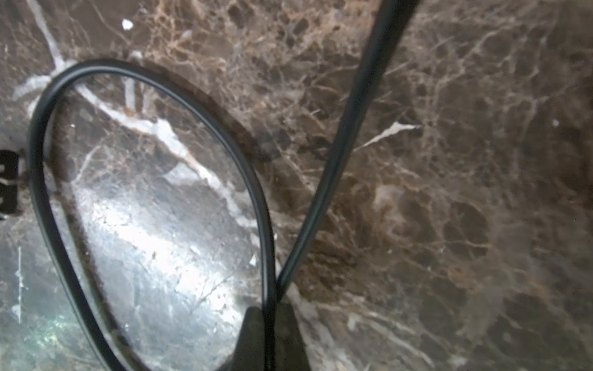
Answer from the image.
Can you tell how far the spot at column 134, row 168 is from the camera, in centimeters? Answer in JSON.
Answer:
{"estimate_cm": 10.0}
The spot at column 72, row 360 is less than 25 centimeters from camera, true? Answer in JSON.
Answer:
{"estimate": true}
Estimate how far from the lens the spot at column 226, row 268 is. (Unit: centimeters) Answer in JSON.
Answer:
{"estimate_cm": 10.6}
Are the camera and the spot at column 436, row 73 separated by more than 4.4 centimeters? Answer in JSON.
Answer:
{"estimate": true}
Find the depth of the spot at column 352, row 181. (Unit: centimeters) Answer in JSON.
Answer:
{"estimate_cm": 9.9}
